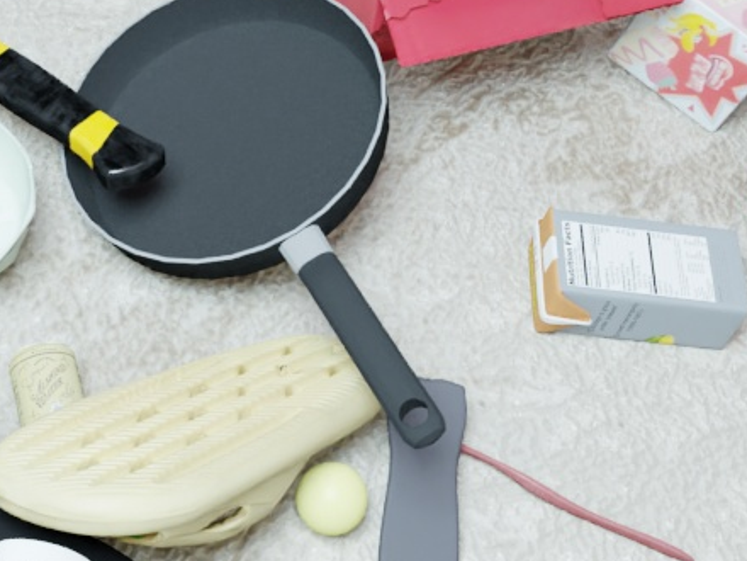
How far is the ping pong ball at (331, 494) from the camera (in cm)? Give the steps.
Endpoints: (331, 461), (331, 537)
Physical span ≈ 4.2 cm
Span in pixels = 537 - 461 = 76 px
Focal length ≈ 1560 px
Depth = focal length * physical span / span in pixels = 1560 * 4.2 / 76 = 86.2 cm
